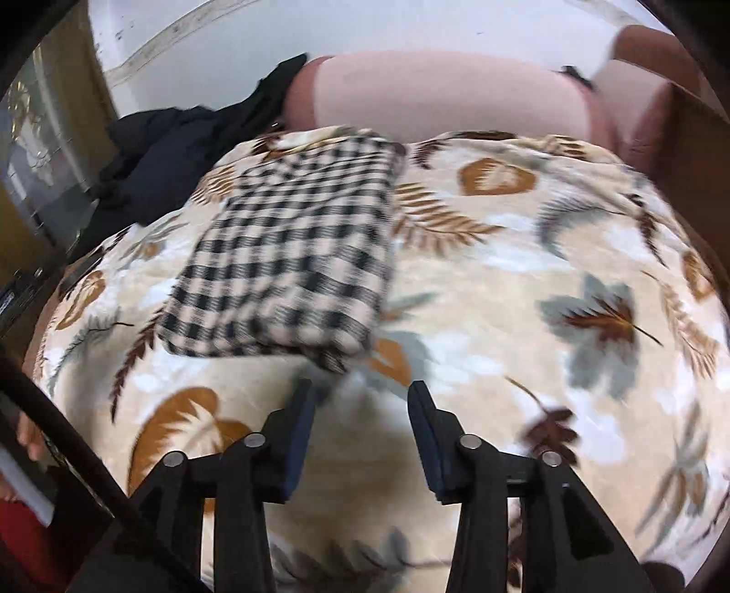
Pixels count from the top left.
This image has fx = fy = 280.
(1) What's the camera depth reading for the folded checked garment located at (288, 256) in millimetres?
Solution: 218mm
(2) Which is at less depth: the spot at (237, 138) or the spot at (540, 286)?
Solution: the spot at (540, 286)
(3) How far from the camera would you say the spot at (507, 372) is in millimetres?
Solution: 190mm
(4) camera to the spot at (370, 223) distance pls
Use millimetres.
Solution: 219mm
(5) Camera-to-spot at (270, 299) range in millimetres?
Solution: 194mm
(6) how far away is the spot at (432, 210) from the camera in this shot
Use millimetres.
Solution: 319mm
